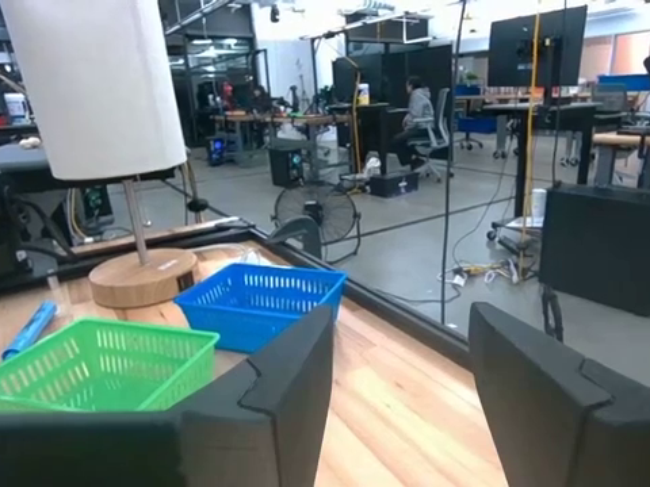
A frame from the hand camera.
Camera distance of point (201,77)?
Roughly 500.9 cm.
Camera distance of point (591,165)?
Roughly 277.7 cm.
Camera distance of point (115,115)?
Roughly 50.7 cm.
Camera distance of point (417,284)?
Roughly 258.2 cm.
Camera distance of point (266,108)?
Roughly 509.9 cm.
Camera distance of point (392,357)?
Roughly 43.1 cm.
